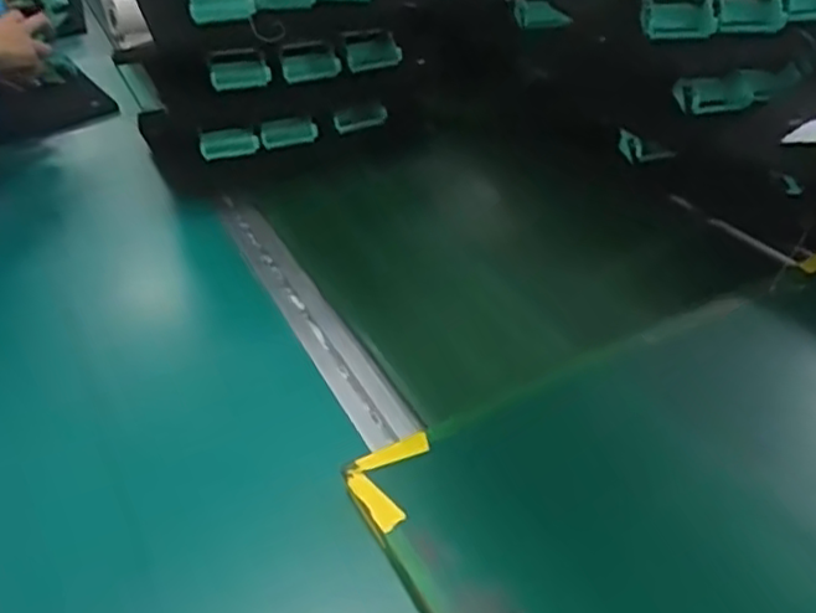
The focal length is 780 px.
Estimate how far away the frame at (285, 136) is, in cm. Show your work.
Edge pixels: (260, 137), (317, 127)
Real span ≈ 7.1 cm
Apparent span = √((317 − 260)² + (137 − 127)²) = 58 px
Depth = focal length × real span ÷ apparent span = 780 × 7.1 ÷ 58 = 95.5 cm
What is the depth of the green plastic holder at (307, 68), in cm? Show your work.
Edge pixels: (282, 71), (340, 63)
Real span ≈ 7.1 cm
Apparent span = √((340 − 282)² + (71 − 63)²) = 59 px
Depth = focal length × real span ÷ apparent span = 780 × 7.1 ÷ 59 = 93.9 cm
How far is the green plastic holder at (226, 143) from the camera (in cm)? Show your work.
Edge pixels: (199, 148), (258, 138)
Real span ≈ 7.3 cm
Apparent span = √((258 − 199)² + (148 − 138)²) = 60 px
Depth = focal length × real span ÷ apparent span = 780 × 7.3 ÷ 60 = 94.9 cm
